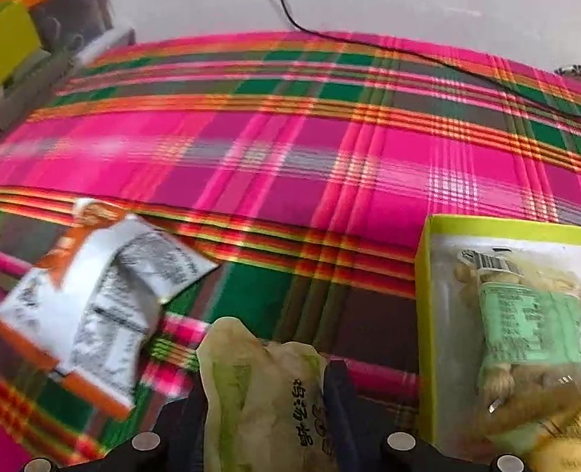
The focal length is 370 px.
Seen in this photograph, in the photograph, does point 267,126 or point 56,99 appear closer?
point 267,126

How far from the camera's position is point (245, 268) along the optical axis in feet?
0.62

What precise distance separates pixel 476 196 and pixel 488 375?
0.456ft

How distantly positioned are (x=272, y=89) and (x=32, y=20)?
43.6 centimetres

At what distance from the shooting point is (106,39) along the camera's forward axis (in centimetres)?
59.3

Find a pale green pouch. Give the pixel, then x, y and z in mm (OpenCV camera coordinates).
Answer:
[266, 438], at (-6, 54, 88)

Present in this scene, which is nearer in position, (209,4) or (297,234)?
(297,234)

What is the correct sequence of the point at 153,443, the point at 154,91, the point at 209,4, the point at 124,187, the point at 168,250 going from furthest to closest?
1. the point at 209,4
2. the point at 154,91
3. the point at 124,187
4. the point at 168,250
5. the point at 153,443

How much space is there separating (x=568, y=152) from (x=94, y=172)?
0.39 meters

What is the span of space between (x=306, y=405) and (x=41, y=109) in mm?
493

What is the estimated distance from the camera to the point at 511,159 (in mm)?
231

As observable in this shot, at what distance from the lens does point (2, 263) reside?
0.21m

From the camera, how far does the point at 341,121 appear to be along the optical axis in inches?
10.60

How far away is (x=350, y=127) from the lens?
0.26m

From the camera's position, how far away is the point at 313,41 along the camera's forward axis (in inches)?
15.32

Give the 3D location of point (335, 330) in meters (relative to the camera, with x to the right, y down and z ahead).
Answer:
(0.021, 0.042, 0.163)

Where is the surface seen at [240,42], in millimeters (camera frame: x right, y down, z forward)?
(-58, -242, 410)

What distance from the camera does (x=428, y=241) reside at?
0.14m
